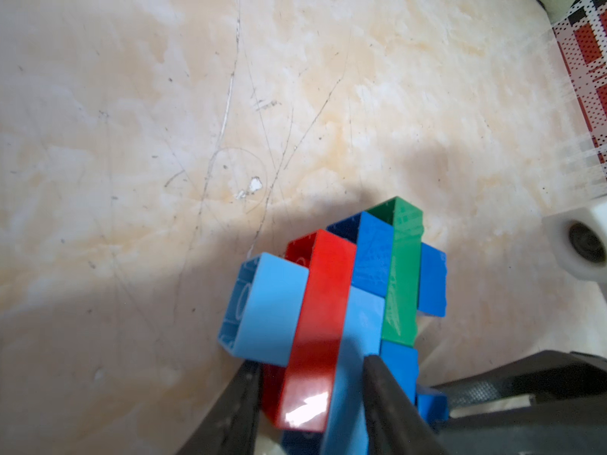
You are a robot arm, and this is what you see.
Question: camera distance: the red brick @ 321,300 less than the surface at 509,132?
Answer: yes

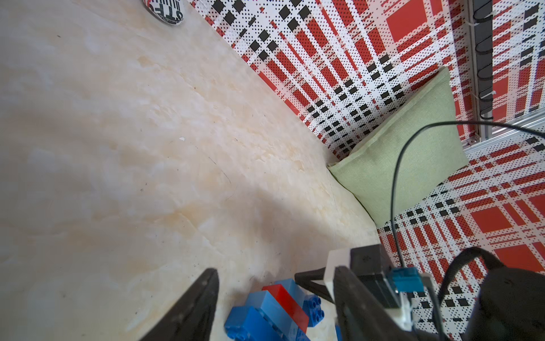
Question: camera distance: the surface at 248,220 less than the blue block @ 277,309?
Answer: no

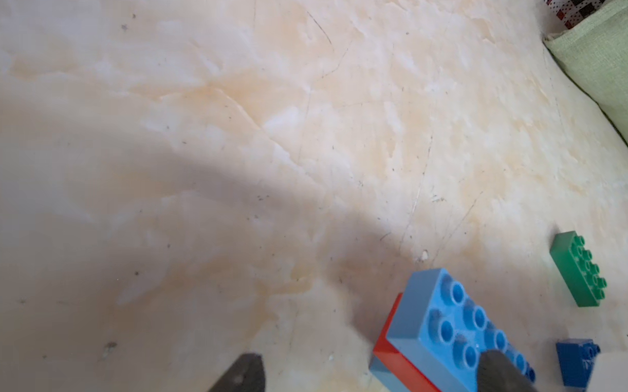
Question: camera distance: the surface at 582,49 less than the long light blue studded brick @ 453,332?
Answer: no

